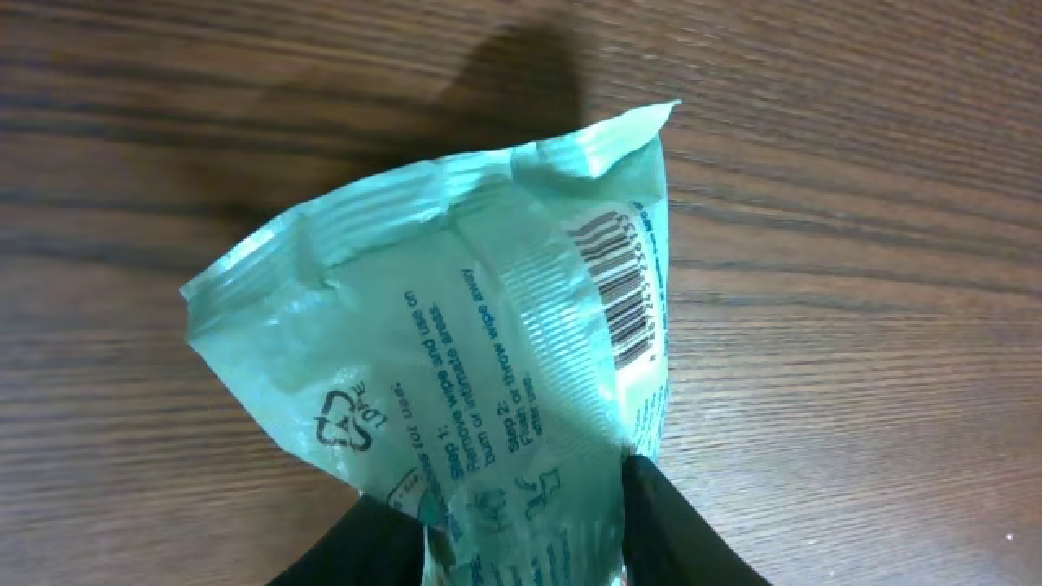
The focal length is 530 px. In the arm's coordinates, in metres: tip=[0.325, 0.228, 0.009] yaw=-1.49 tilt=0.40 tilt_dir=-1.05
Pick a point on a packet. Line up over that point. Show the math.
Packet: at (429, 323)
Spot straight below the gripper: (515, 485)
Offset right in the picture ≈ -0.016 m
Offset up in the picture ≈ 0.035 m
Picture right, in the arm's axes = (cos(yaw), sin(yaw)) = (cos(-1.49), sin(-1.49)) = (0.081, -0.997)
Picture up, in the arm's axes = (-sin(yaw), cos(yaw)) = (0.997, 0.081)
Move = offset right * picture right + offset up * picture up = -0.016 * (0.081, -0.997) + 0.035 * (0.997, 0.081) = (0.034, 0.019) m
Target = tip + move = (0.325, 0.228) + (0.034, 0.019) = (0.359, 0.247) m
Length of the move = sqrt(0.034^2 + 0.019^2) = 0.039 m
Already lined up (within 0.02 m)? 0.039 >= 0.02, so no
